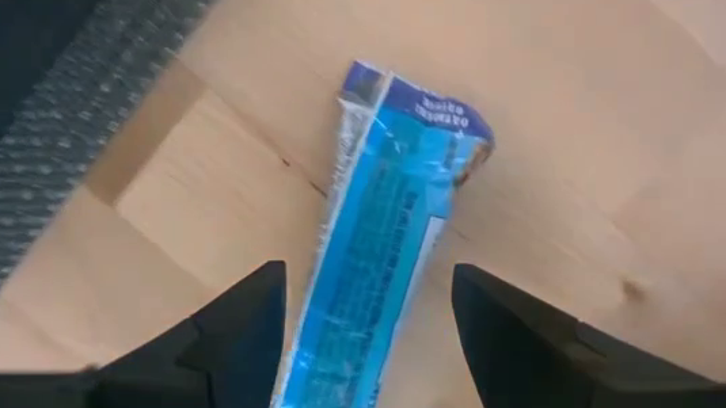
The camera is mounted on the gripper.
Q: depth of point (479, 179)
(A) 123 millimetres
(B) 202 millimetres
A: (A) 123 millimetres
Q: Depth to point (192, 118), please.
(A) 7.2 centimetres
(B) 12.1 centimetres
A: (B) 12.1 centimetres
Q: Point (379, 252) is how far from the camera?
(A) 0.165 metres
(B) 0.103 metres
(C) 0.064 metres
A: (B) 0.103 metres
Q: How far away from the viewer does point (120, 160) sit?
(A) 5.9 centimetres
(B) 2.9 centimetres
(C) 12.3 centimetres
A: (C) 12.3 centimetres
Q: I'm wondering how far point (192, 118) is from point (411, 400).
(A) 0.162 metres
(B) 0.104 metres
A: (B) 0.104 metres
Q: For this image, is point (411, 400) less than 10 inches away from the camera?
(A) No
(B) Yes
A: (B) Yes
